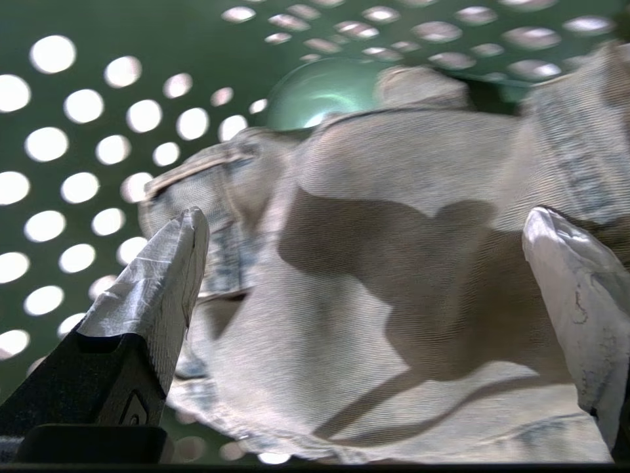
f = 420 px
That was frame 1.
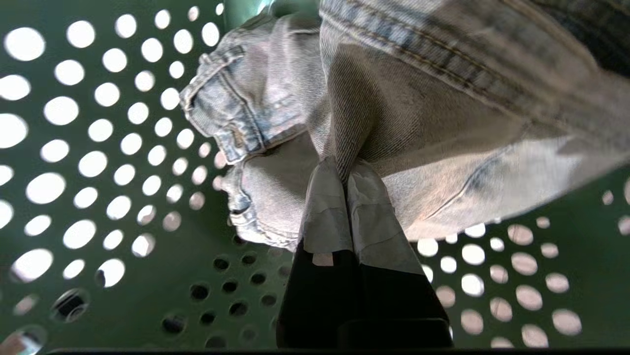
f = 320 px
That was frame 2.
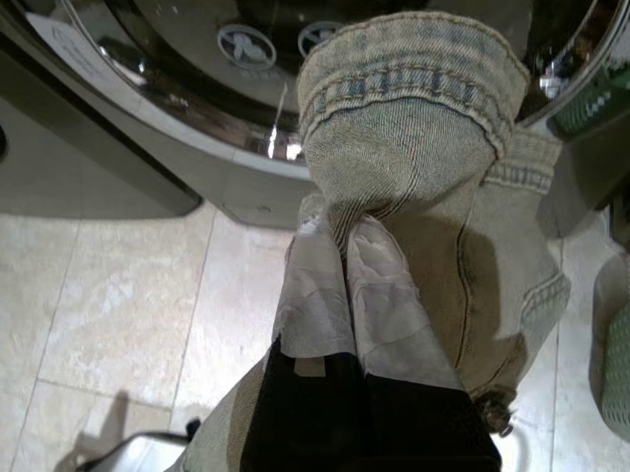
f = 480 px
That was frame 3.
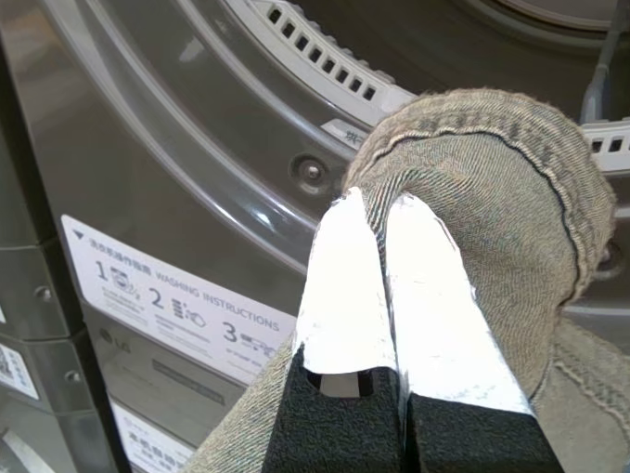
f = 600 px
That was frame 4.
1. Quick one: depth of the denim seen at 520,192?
5.8 inches
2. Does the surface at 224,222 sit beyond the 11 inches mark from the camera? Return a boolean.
True
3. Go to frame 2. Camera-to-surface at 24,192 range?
8.0 inches
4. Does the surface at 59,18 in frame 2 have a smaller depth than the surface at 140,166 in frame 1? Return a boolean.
True
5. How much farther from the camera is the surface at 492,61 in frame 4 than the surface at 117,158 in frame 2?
22.2 inches
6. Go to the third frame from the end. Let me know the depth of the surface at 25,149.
7.8 inches
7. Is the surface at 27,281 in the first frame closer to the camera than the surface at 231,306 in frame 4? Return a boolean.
True
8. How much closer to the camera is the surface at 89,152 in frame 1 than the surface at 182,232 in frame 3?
31.7 inches
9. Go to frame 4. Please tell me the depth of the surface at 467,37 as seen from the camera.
32.7 inches
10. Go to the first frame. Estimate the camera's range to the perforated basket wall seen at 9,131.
7.5 inches
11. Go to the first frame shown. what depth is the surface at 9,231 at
8.1 inches
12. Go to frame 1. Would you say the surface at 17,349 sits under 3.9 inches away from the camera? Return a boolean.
False
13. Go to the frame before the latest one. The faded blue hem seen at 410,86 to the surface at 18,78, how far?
23.4 inches
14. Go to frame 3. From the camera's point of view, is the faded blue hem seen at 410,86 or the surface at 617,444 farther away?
The surface at 617,444
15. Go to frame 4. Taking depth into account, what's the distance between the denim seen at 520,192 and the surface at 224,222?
10.0 inches
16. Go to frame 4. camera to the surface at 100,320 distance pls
20.8 inches
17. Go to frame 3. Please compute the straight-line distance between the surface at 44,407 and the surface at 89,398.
4.4 inches
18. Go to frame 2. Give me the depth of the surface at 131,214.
10.6 inches
